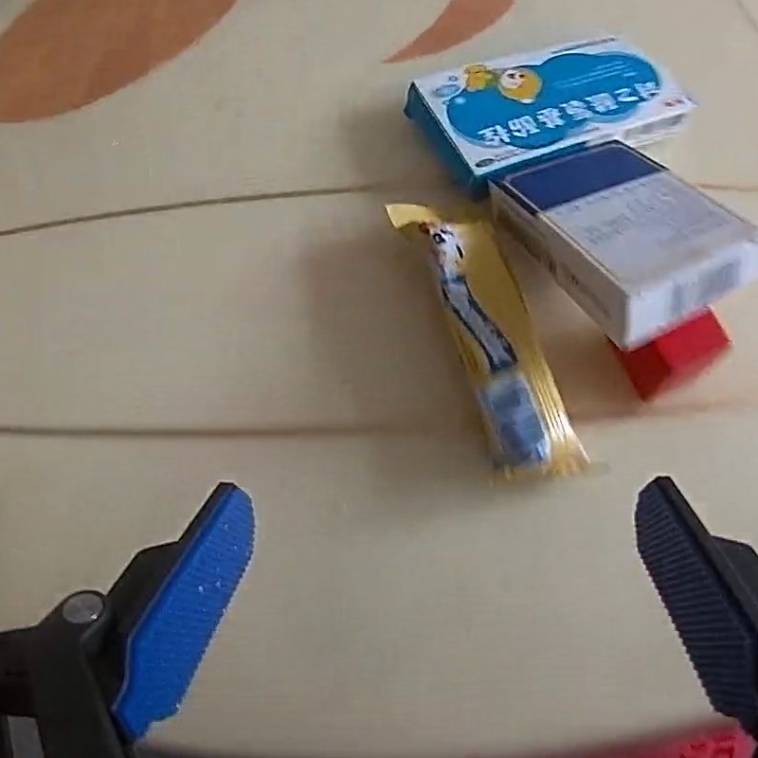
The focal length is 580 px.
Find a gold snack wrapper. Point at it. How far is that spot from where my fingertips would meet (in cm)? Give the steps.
Where the fingertips would meet: pixel (448, 491), depth ~ 13.1 cm
Gold snack wrapper: pixel (531, 432), depth ~ 17.0 cm
Ahead = object depth - fingertip depth = 17.0 - 13.1 = 3.9 cm
Right of the fingertips ~ 2.4 cm
Down from the fingertips ~ -0.7 cm
Total distance = sqrt(ahead**2 + right**2 + down**2) = sqrt(3.9**2 + 2.4**2 + (-0.7)**2) = 4.6 cm
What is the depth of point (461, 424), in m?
0.196
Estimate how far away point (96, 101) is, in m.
0.258
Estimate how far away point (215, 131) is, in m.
0.247
